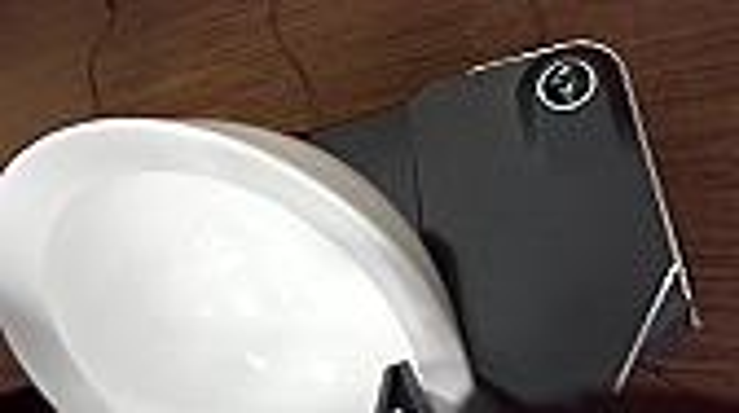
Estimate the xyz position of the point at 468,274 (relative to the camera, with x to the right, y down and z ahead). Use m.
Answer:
(0.106, 0.073, 0.424)

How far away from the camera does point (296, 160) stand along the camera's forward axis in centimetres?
12.1

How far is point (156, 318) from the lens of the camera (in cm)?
16.4

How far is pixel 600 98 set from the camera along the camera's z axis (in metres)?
0.399

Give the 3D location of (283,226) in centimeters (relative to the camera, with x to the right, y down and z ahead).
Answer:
(-3.0, 0.7, 14.1)

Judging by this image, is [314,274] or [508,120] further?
[508,120]

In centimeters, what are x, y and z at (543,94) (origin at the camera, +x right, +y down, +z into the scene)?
(18.4, -11.8, 41.8)

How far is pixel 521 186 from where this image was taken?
418 millimetres

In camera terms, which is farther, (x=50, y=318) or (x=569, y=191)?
(x=569, y=191)

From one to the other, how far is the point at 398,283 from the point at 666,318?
33.4 cm

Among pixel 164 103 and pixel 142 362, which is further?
pixel 164 103

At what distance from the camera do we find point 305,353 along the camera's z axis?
16.0 centimetres

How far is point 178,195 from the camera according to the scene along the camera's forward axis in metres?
0.144

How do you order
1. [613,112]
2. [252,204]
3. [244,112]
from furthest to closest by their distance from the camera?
1. [244,112]
2. [613,112]
3. [252,204]

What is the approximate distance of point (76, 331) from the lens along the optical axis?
0.164m

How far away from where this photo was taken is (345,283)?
0.473 ft

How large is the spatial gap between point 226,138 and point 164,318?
3.63 inches

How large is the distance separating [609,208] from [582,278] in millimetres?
72

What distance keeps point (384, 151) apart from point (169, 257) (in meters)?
0.415

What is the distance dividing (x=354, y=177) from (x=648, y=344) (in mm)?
345

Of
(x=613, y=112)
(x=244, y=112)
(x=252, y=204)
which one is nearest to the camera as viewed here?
(x=252, y=204)

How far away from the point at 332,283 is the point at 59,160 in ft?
0.328

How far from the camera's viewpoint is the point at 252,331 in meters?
0.162
